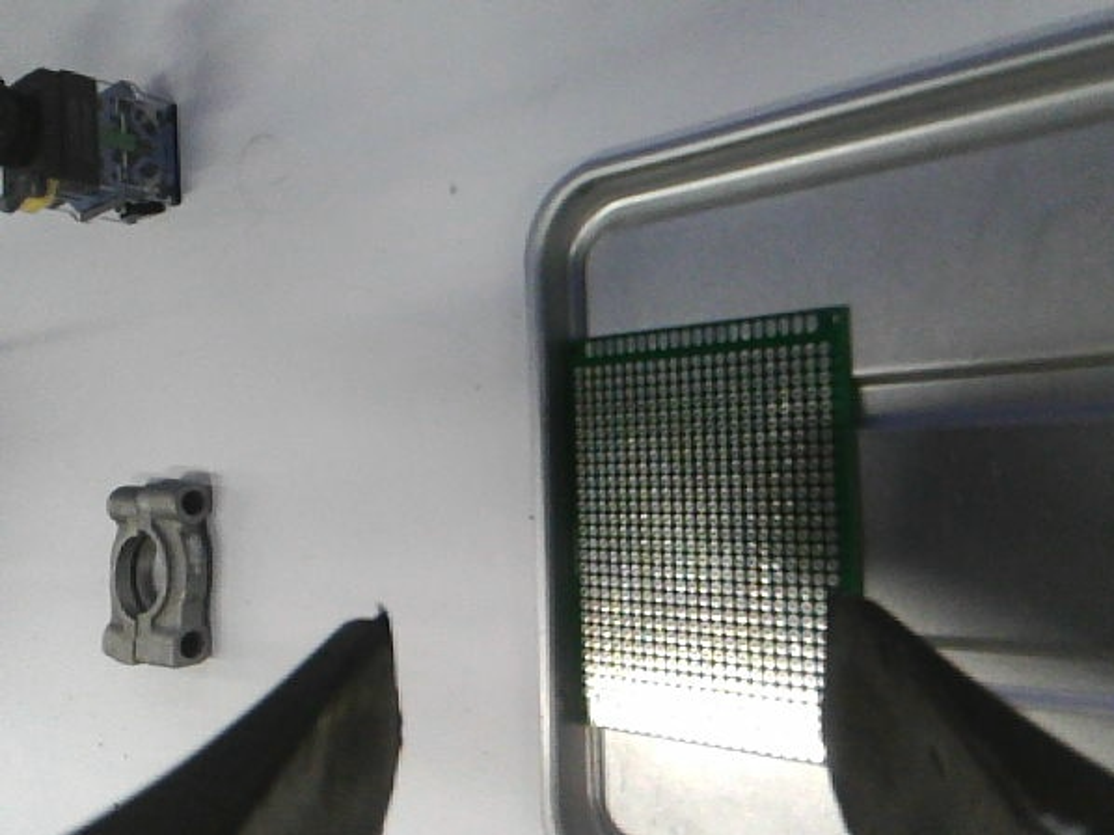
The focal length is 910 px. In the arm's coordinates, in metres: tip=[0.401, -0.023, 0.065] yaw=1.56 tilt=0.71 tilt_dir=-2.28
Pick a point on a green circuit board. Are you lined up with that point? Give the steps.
Green circuit board: at (714, 532)
Where the gripper would land, going straight down: (789, 620)
Gap right in the image ≈ -0.014 m
Gap up in the image ≈ 0.016 m
Image right, in the arm's axes = (cos(yaw), sin(yaw)) = (cos(1.56), sin(1.56)) = (0.011, 1.000)
Image up, in the arm's axes = (-sin(yaw), cos(yaw)) = (-1.000, 0.011)
Move = gap right × image right + gap up × image up = -0.014 × (0.011, 1.000) + 0.016 × (-1.000, 0.011) = (-0.016, -0.014) m
New position = tip + move = (0.401, -0.023) + (-0.016, -0.014) = (0.385, -0.037) m
Distance to move = √((-0.016)² + (-0.014)²) = 0.021 m
Lined up (within 0.02 m)? 0.021 ≥ 0.02, so no
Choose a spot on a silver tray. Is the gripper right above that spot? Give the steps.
Silver tray: at (561, 241)
Where the gripper would land, going straight down: (789, 620)
Gap right in the image ≈ -0.045 m
Gap up in the image ≈ 0.076 m
Image right, in the arm's axes = (cos(yaw), sin(yaw)) = (cos(1.56), sin(1.56)) = (0.011, 1.000)
Image up, in the arm's axes = (-sin(yaw), cos(yaw)) = (-1.000, 0.011)
Move = gap right × image right + gap up × image up = -0.045 × (0.011, 1.000) + 0.076 × (-1.000, 0.011) = (-0.076, -0.044) m
New position = tip + move = (0.401, -0.023) + (-0.076, -0.044) = (0.325, -0.067) m
Distance to move = √((-0.076)² + (-0.044)²) = 0.088 m
Lined up (within 0.02 m)? 0.088 ≥ 0.02, so no
